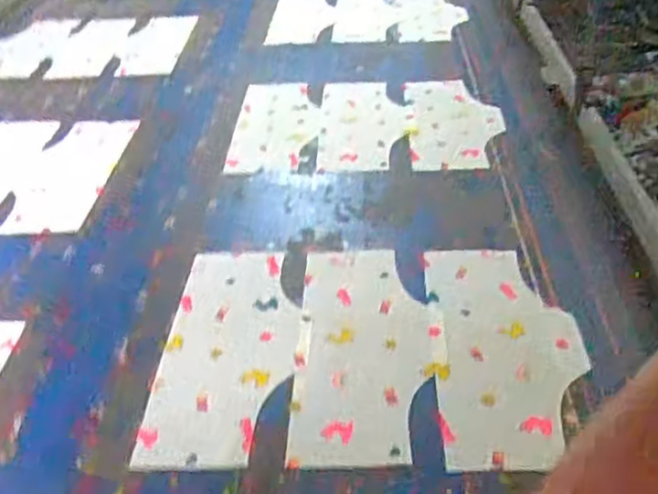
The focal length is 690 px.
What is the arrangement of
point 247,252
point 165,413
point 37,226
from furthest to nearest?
point 37,226, point 247,252, point 165,413

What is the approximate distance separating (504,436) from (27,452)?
1.464 ft

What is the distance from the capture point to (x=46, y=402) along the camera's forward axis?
28.43 inches

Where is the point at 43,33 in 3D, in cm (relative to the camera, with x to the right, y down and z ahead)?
(-63.7, -48.0, 154.0)

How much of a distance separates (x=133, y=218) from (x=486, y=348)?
517mm

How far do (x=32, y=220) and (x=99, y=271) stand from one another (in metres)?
0.177

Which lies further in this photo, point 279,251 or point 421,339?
point 279,251

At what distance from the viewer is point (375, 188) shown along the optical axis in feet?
3.254

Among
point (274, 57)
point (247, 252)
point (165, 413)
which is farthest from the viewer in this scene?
point (274, 57)

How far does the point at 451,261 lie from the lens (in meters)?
0.844

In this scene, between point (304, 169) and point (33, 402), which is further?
point (304, 169)

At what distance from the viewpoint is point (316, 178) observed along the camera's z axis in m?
1.016

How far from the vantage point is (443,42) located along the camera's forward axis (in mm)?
1474

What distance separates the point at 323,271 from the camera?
2.780 feet

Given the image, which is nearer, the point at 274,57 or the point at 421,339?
the point at 421,339

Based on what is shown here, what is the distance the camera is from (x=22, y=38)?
151.8 cm

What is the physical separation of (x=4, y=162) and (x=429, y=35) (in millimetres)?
882

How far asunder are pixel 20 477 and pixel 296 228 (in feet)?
1.406

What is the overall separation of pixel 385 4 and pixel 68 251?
1.074 metres

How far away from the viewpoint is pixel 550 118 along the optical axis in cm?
114.8

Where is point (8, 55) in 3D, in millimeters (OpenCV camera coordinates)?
(-689, -415, 1489)

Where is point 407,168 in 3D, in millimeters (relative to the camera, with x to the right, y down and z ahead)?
(120, -120, 1041)

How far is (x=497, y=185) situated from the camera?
0.971 meters
